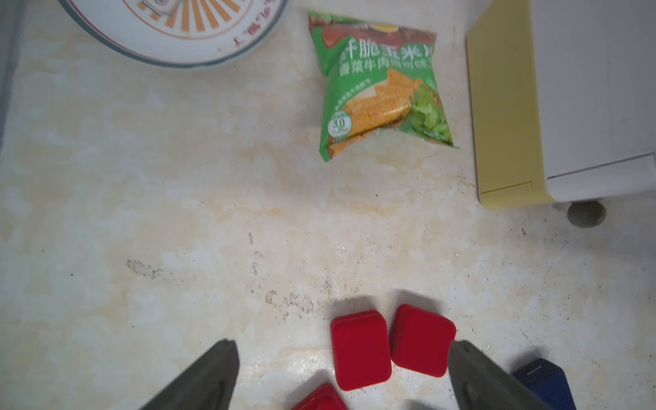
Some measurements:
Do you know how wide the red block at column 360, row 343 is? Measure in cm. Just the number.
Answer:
5.2
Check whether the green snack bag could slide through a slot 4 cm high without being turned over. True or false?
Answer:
false
